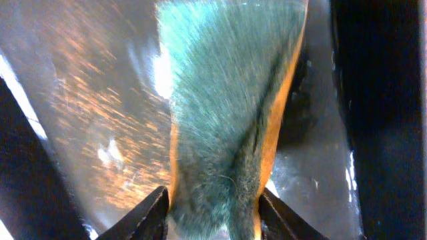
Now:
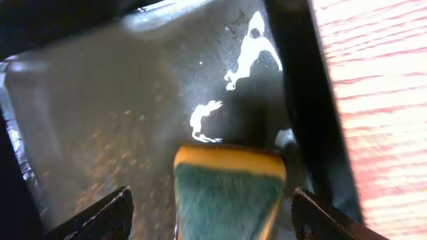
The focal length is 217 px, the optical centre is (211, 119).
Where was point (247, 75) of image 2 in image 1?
out of view
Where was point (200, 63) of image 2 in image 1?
out of view
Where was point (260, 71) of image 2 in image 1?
out of view
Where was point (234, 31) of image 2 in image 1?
out of view
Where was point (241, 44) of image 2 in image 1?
out of view
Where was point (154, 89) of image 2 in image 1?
out of view
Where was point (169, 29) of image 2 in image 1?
out of view
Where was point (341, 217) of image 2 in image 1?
on the gripper
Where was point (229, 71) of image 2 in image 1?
out of view
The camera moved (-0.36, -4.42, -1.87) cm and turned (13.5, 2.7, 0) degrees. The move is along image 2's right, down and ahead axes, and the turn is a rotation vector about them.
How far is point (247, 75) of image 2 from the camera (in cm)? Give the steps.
Match in image 1: out of view, so can't triangulate
Depth by eye ≈ 11.8 cm
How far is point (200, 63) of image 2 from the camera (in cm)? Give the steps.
Match in image 1: out of view, so can't triangulate
Depth by eye ≈ 12.1 cm
